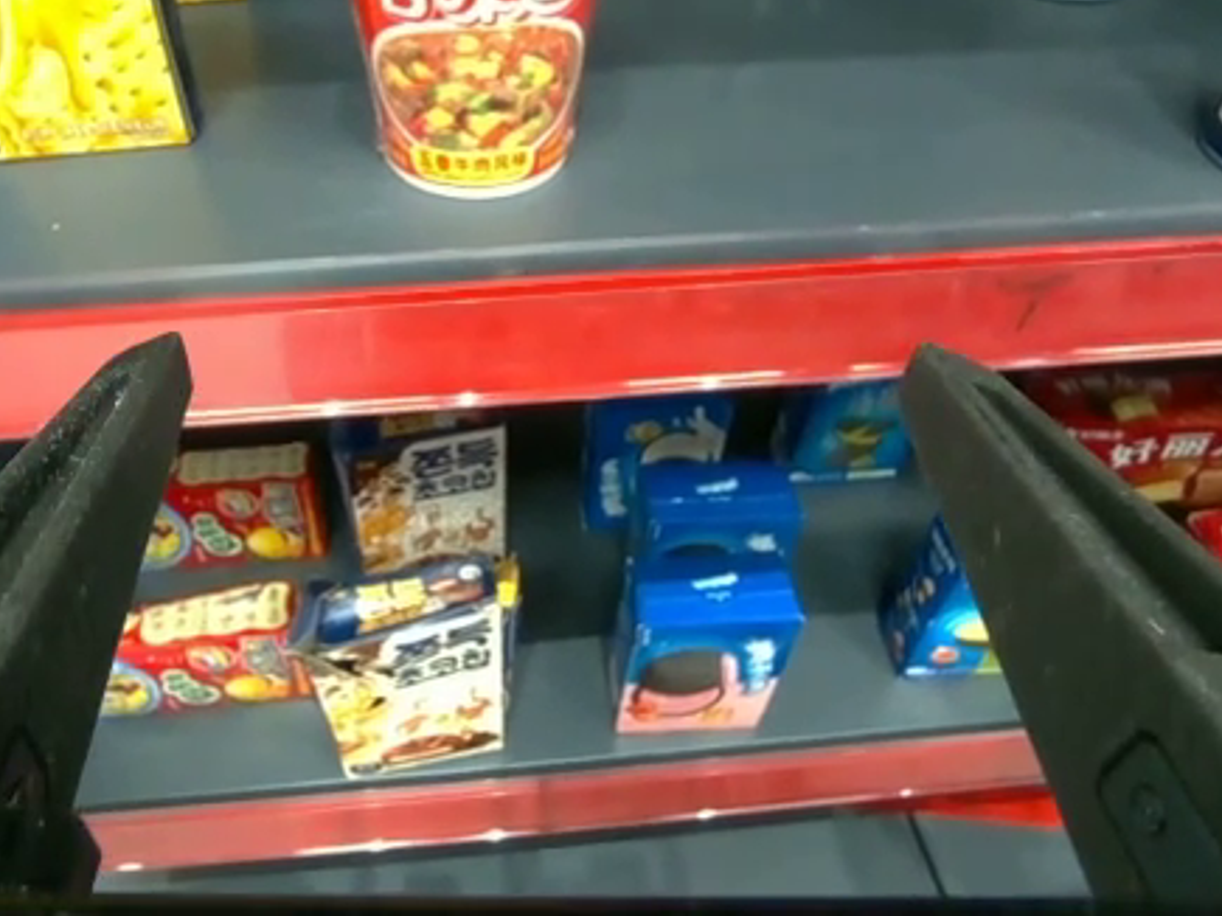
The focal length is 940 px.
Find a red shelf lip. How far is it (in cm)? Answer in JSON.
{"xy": [501, 327], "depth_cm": 29.7}
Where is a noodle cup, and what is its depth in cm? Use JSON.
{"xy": [470, 43], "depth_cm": 27.3}
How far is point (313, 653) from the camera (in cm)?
49.0
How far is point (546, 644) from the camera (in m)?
0.66
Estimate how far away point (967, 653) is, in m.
0.63
